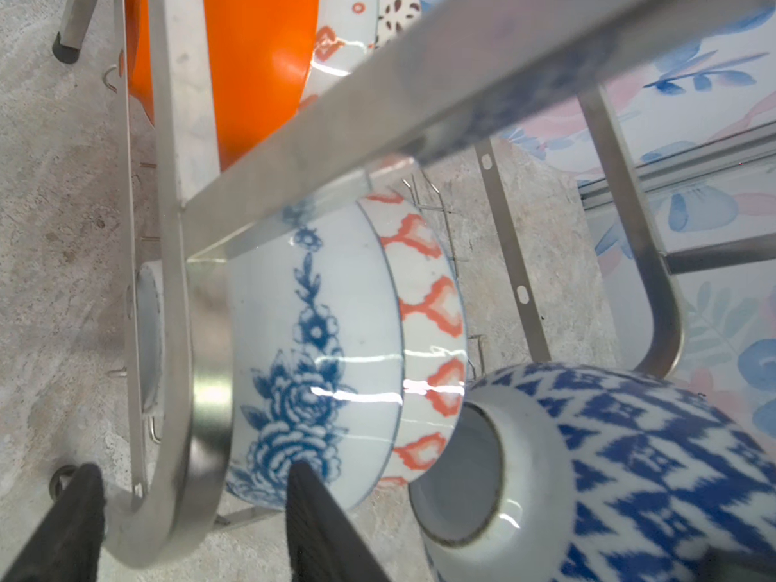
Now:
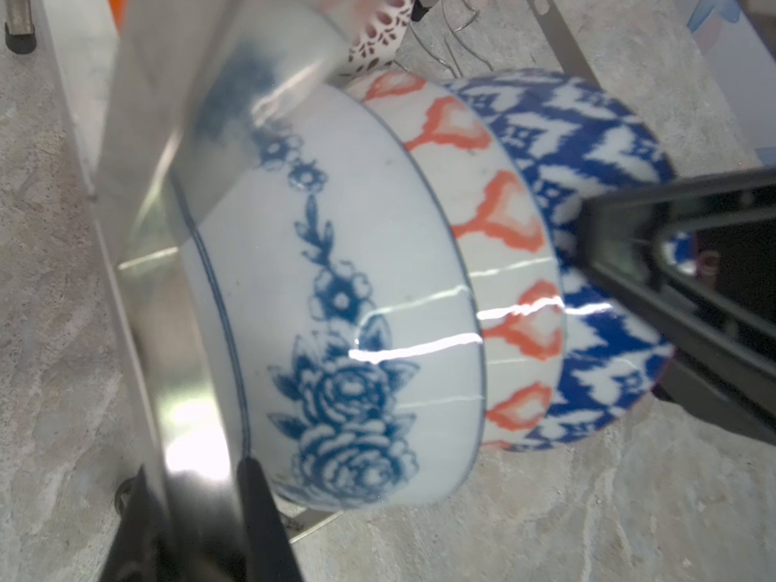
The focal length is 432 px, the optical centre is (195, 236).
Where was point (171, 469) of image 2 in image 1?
moved
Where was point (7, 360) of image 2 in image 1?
out of view
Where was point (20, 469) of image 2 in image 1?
out of view
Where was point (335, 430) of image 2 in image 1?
moved
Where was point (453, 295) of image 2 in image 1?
moved
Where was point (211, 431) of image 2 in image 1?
moved
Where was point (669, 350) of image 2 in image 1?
moved
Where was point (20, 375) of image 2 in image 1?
out of view
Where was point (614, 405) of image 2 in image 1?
moved
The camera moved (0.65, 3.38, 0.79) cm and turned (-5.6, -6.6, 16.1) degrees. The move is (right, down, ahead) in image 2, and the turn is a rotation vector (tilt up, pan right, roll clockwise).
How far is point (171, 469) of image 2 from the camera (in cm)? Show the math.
Same point in image 1: it moved, so can't triangulate
Depth by eye ≈ 6.3 cm
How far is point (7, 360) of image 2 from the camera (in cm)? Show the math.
Same point in image 1: out of view, so can't triangulate
Depth by eye ≈ 19.4 cm
